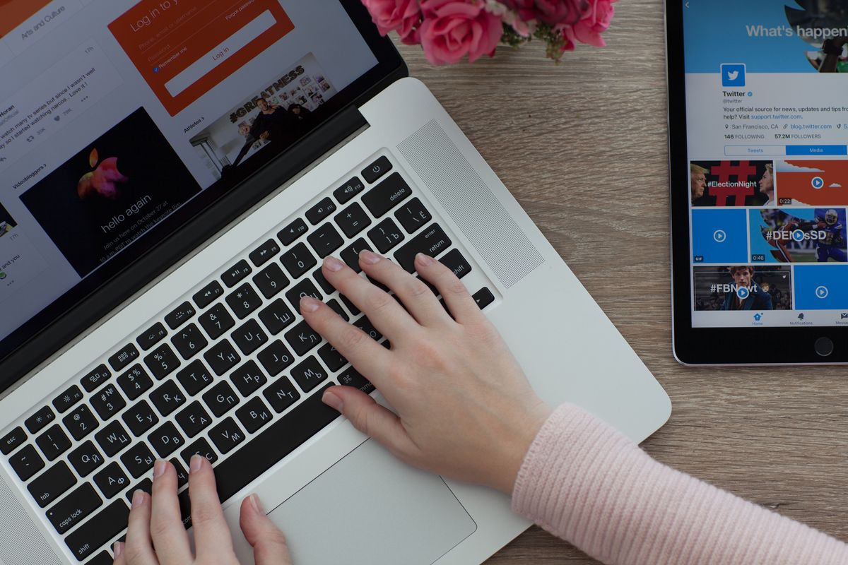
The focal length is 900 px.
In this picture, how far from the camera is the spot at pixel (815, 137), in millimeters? I'd say 532 mm.
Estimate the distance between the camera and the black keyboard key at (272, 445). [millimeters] About 497 mm from the camera.
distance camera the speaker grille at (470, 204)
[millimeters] Its depth is about 510 mm.
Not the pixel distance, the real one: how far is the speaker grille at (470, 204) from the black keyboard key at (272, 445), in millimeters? It comes to 174 mm.
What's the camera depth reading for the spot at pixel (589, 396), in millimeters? Depth: 503 mm.
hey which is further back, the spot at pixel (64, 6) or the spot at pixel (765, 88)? The spot at pixel (765, 88) is further away.
